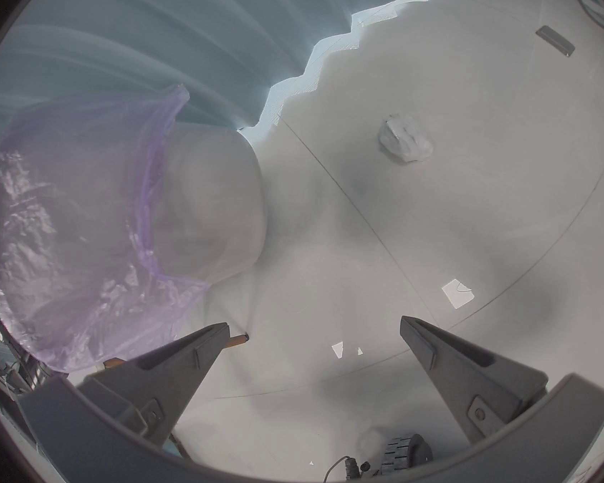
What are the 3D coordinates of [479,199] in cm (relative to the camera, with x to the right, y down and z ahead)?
(29.9, -6.9, 22.5)

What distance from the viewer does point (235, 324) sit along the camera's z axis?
0.621 meters

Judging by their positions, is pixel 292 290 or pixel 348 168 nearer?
pixel 348 168

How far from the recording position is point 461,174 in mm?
247

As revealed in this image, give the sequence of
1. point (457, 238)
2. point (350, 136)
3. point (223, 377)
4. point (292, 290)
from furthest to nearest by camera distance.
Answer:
point (223, 377) > point (292, 290) > point (350, 136) > point (457, 238)

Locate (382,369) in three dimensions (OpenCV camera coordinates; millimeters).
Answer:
(156, 260, 309)

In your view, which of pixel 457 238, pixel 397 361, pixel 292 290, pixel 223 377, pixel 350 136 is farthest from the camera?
pixel 223 377

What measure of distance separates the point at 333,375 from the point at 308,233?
341 mm

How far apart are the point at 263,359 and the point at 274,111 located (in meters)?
0.801

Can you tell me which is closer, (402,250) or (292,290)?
(402,250)

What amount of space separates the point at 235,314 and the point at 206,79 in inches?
28.36

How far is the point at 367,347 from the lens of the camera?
1.087 ft

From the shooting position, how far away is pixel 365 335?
33.7cm

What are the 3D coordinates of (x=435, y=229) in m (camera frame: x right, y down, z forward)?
(0.229, -0.019, 0.270)

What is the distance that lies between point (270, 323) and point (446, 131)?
631 millimetres

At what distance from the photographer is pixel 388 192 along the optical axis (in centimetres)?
33.2

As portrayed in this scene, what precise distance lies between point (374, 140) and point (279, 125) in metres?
0.313

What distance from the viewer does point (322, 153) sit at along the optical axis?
42.7 cm

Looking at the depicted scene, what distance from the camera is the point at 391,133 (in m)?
0.250

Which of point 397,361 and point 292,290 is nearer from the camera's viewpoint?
point 397,361

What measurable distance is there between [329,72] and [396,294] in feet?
2.002

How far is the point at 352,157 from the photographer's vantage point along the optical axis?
1.250 feet

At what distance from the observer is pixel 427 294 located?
272 millimetres
